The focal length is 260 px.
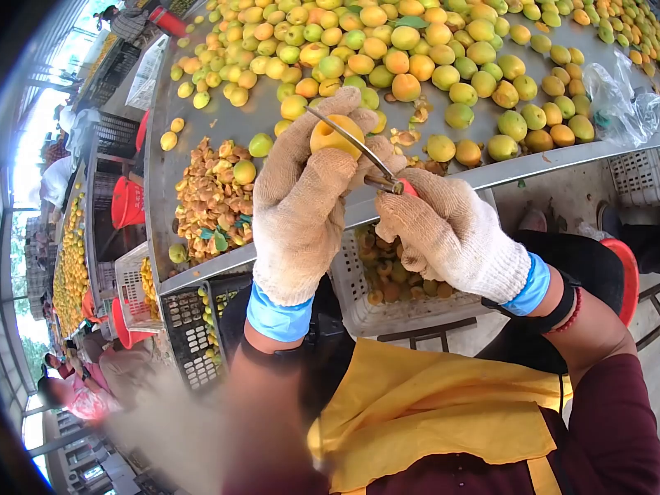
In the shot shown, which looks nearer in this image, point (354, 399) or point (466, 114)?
point (466, 114)

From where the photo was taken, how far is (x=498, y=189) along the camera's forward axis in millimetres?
641

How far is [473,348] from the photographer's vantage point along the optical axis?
0.693m

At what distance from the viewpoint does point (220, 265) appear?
428 mm

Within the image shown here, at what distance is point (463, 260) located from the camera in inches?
6.16

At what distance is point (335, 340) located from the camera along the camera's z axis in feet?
0.904

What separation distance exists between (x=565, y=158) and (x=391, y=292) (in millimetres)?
552

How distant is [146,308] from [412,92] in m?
1.617

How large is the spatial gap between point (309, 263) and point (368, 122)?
114 mm

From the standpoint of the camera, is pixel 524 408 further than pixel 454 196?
Yes

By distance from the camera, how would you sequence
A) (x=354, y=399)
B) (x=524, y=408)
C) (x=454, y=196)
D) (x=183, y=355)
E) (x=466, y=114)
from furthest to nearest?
(x=183, y=355), (x=354, y=399), (x=466, y=114), (x=524, y=408), (x=454, y=196)

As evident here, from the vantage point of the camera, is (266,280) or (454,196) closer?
(454,196)

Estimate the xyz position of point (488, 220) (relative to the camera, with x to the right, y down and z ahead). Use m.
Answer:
(0.114, -0.021, 0.157)

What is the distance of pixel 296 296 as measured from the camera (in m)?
0.208

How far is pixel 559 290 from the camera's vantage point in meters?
0.150

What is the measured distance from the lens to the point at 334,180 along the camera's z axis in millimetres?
151

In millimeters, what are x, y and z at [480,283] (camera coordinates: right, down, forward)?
(113, 27, 166)

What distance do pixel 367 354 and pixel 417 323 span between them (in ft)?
0.513

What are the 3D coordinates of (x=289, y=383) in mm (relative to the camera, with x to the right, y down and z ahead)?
(-47, 141, 237)

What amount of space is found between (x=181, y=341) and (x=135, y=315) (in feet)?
2.002

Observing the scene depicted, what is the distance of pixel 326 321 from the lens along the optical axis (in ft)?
0.902

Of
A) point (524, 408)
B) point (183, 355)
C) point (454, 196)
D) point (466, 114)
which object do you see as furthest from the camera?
point (183, 355)

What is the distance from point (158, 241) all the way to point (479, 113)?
2.532ft
